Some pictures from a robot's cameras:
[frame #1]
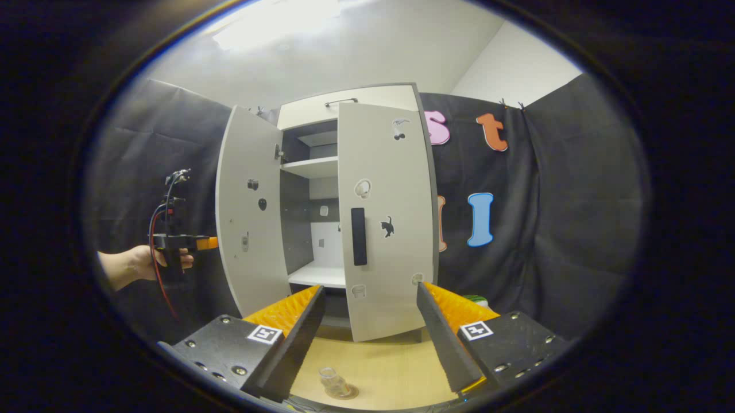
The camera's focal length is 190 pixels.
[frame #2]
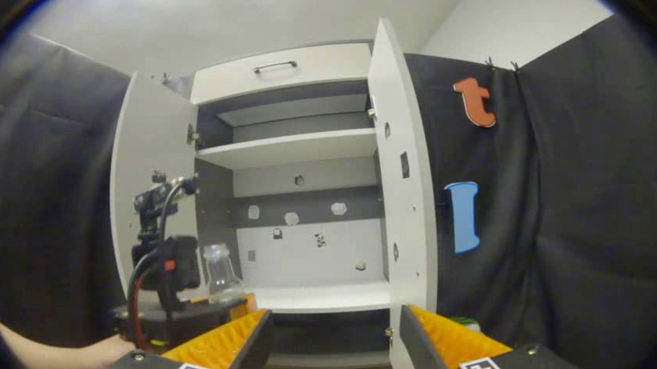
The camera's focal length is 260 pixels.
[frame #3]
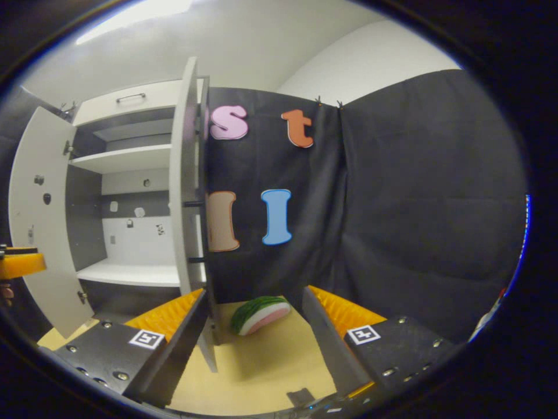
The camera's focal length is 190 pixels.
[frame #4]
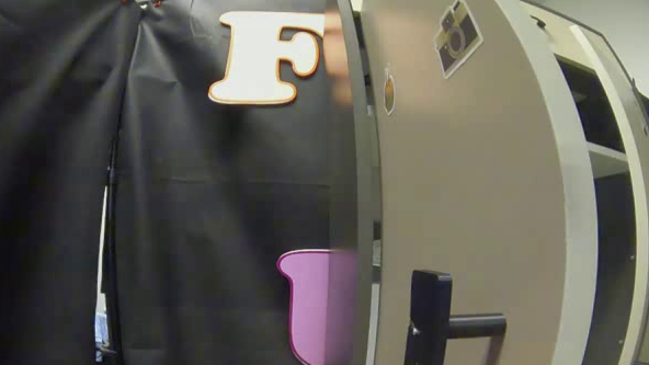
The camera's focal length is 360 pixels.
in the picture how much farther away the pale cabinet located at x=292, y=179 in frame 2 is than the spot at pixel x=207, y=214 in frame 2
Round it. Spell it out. Twenty centimetres
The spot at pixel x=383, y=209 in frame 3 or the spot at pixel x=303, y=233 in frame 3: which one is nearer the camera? The spot at pixel x=383, y=209 in frame 3
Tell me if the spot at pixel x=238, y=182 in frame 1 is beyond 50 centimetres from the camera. No
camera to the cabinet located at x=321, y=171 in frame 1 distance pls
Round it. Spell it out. Sixty-nine centimetres
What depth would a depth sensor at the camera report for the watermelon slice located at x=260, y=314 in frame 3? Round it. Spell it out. Sixty-five centimetres
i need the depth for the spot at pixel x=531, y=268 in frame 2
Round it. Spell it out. Eighty-two centimetres
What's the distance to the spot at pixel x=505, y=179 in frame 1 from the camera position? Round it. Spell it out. Eighty centimetres
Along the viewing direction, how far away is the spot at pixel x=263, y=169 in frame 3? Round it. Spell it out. Ninety-one centimetres
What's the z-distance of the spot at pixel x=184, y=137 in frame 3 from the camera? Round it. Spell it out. Twenty-five centimetres
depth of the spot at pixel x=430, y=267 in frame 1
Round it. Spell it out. Forty-nine centimetres
